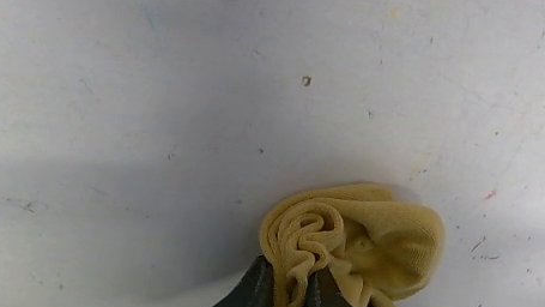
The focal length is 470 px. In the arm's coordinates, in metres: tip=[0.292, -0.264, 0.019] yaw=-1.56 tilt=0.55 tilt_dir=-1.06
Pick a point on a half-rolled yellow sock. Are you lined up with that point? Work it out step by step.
Half-rolled yellow sock: pixel (380, 242)
Spot straight below the gripper: (279, 247)
Offset right in the image ≈ 0.030 m
Offset up in the image ≈ 0.002 m
Image right, in the arm's axes = (cos(yaw), sin(yaw)) = (cos(-1.56), sin(-1.56)) = (0.011, -1.000)
Image up, in the arm's axes = (-sin(yaw), cos(yaw)) = (1.000, 0.011)
Move = offset right * image right + offset up * image up = 0.030 * (0.011, -1.000) + 0.002 * (1.000, 0.011) = (0.002, -0.030) m
Goal = tip + move = (0.292, -0.264) + (0.002, -0.030) = (0.294, -0.294) m
Length of the move = sqrt(0.002^2 + (-0.030)^2) = 0.030 m
Lined up (within 0.02 m)? 0.030 >= 0.02, so no
